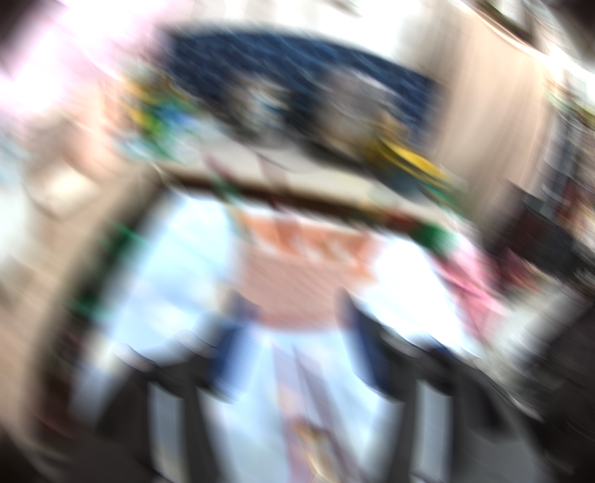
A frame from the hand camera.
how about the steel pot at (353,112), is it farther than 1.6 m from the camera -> no
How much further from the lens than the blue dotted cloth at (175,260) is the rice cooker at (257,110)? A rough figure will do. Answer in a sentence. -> The rice cooker at (257,110) is more remote from the camera than the blue dotted cloth at (175,260) by 0.38 m.
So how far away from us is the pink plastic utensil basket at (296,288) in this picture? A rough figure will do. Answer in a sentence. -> The pink plastic utensil basket at (296,288) sits 0.26 m from the camera.
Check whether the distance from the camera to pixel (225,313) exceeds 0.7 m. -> no
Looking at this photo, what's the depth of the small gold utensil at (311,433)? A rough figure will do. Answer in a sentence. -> In camera coordinates, the small gold utensil at (311,433) has a depth of 0.20 m.
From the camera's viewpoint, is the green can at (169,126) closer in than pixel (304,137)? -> yes
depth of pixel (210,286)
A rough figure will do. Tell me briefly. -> Along the camera's viewing axis, pixel (210,286) is 0.33 m out.
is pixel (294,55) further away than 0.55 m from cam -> yes
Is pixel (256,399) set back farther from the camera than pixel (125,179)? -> no
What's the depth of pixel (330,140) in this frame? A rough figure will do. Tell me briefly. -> The camera's distance to pixel (330,140) comes out to 0.77 m.
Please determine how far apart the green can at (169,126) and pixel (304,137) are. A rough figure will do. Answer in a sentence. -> The 3D distance between the green can at (169,126) and pixel (304,137) comes to 0.70 m.
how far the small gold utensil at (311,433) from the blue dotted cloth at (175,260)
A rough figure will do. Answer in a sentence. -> The real-world distance between the small gold utensil at (311,433) and the blue dotted cloth at (175,260) is approximately 0.33 m.
